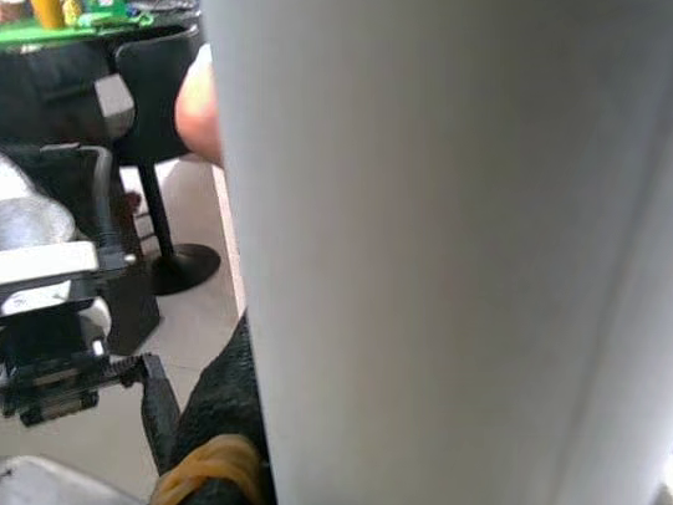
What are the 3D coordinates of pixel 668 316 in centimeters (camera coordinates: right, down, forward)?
(3.1, 0.6, 4.6)

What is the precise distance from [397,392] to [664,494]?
39 millimetres

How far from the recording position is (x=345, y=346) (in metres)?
0.051

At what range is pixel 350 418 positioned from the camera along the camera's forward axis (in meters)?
0.055

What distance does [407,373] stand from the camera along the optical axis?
0.050 m

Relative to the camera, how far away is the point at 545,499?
0.185 feet

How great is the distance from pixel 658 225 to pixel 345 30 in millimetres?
31

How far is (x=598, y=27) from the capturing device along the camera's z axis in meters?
0.035

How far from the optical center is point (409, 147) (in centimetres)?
4.1

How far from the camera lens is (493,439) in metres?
0.052

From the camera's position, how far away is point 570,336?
1.80 inches

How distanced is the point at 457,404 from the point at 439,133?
27 mm

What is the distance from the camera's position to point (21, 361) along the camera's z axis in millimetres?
218

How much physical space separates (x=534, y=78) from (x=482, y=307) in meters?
0.020

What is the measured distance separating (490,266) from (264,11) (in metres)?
0.029

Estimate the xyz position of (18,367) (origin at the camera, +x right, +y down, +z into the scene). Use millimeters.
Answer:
(-135, 49, 218)

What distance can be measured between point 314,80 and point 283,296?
0.074 ft

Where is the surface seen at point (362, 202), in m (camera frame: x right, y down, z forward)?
(0.002, -0.004, 0.044)
